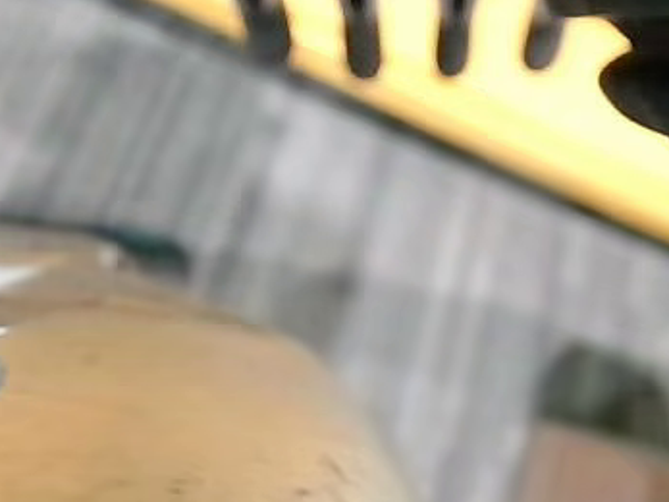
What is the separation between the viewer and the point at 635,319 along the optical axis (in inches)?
27.72

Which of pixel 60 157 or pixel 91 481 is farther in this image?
pixel 60 157

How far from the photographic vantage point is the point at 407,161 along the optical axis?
2.029 ft

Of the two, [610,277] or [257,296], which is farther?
[610,277]

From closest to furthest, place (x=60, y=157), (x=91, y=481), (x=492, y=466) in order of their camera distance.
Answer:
(x=91, y=481), (x=60, y=157), (x=492, y=466)

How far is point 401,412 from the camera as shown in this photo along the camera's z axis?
0.60 m

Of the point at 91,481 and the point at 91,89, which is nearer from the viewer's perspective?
the point at 91,481

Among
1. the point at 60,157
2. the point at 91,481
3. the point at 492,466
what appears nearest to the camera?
the point at 91,481

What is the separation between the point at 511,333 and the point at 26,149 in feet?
1.67

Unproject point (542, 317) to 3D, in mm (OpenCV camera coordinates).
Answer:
(240, 75, 663)

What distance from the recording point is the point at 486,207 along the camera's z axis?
647mm

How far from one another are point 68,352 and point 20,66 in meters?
0.45

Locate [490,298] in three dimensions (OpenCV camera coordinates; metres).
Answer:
(0.174, 0.051, 0.642)

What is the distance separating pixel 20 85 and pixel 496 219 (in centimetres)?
48.3

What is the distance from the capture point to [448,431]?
2.024ft

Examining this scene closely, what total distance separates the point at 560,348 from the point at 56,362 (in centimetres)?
62.5

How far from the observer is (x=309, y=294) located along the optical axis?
0.58 m

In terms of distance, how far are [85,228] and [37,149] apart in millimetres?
76

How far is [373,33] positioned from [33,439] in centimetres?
13.2

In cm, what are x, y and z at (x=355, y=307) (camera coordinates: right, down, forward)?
(2.2, 5.5, 59.1)

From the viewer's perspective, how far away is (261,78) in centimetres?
56.7

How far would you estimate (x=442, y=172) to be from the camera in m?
0.63

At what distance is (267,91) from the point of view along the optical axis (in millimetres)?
570
